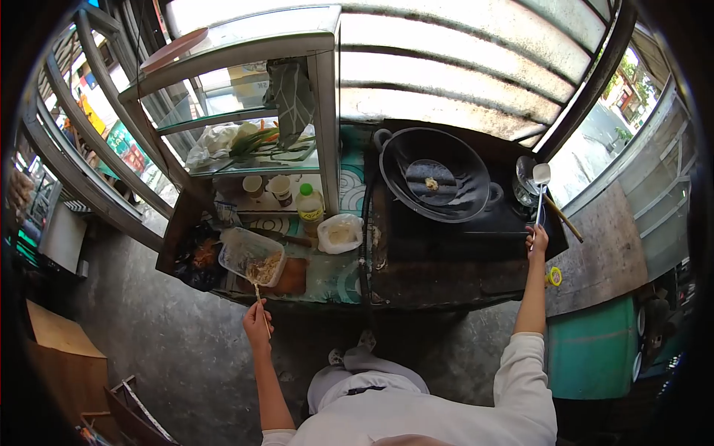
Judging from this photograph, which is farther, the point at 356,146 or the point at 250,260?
the point at 356,146

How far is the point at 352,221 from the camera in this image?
70.7 centimetres

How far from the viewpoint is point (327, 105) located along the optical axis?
0.39 m

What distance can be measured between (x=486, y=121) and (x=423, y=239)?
556 mm

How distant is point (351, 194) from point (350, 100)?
34.9cm

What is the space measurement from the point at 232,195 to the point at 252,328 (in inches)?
19.41

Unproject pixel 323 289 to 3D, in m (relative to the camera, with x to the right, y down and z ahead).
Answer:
(-0.105, 0.216, 0.681)

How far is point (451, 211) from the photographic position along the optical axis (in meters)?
0.63

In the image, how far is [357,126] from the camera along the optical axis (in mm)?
840

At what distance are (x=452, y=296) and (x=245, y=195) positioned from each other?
0.78m

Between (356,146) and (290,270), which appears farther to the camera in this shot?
(356,146)

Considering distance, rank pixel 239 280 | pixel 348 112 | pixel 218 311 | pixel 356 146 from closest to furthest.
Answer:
pixel 239 280
pixel 348 112
pixel 356 146
pixel 218 311

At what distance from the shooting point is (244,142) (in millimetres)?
584

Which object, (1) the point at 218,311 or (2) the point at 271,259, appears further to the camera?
(1) the point at 218,311

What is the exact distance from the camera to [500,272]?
2.481 feet

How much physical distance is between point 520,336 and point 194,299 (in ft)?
6.05

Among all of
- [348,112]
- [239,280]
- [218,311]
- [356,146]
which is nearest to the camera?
[239,280]

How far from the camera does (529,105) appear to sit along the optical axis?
64.6cm

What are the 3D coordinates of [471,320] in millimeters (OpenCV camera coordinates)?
(847, 748, 1423)

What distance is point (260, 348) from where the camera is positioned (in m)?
0.36

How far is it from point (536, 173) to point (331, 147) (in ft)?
2.42

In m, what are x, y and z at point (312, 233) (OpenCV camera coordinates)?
(-0.141, 0.043, 0.704)

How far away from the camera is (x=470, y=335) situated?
137.4 cm
